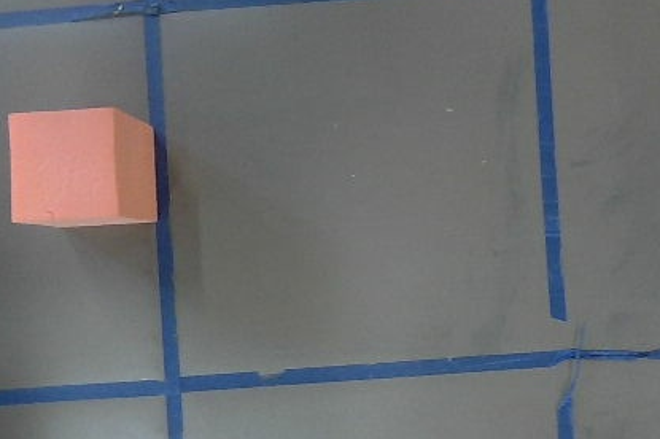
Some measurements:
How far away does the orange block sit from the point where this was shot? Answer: Roughly 41 cm
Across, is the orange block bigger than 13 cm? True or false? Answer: False
